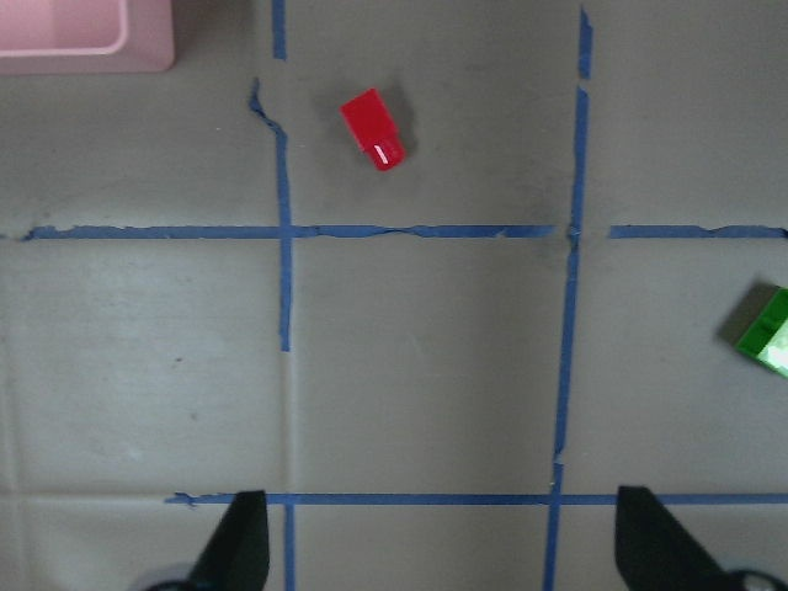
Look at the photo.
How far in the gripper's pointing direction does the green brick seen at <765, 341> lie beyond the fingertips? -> 0.303 m from the fingertips.
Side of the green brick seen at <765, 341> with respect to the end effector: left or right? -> Hmm, right.
